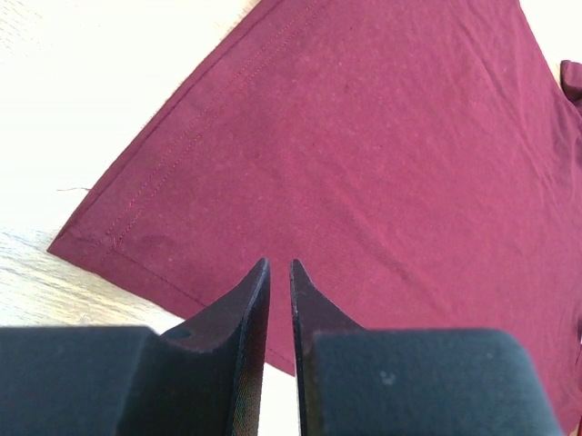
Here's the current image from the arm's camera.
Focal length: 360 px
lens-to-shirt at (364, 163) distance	28.0 cm
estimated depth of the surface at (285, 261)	24.1 cm
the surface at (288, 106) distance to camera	24.2 cm
